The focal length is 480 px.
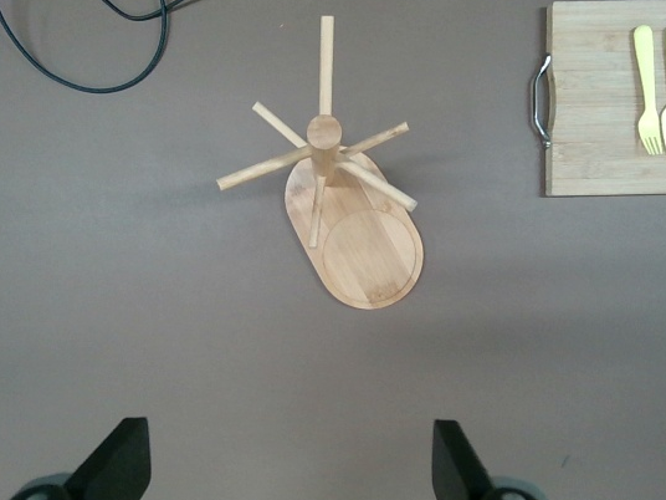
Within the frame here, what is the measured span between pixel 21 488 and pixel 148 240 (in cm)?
38.2

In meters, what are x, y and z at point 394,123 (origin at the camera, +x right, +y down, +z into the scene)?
(0.079, -0.162, 0.627)

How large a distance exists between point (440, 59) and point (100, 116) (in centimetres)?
44.3

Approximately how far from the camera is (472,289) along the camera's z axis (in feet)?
2.093

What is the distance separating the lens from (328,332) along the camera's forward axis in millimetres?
634

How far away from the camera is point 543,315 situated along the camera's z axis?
64.2 centimetres

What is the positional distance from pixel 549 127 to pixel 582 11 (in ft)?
0.475

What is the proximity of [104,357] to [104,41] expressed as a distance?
409mm

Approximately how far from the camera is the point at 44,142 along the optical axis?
614mm

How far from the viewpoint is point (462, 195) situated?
0.633 m

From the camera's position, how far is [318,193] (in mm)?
541

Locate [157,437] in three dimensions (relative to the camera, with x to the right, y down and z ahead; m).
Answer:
(-0.237, 0.252, 0.633)

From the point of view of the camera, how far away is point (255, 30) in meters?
0.617

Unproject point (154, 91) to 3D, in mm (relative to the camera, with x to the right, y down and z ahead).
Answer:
(-229, -203, 616)

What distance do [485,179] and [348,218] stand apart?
0.186 meters

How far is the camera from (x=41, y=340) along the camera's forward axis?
0.623 meters

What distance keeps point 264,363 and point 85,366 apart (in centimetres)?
23.9

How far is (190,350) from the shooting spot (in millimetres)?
630
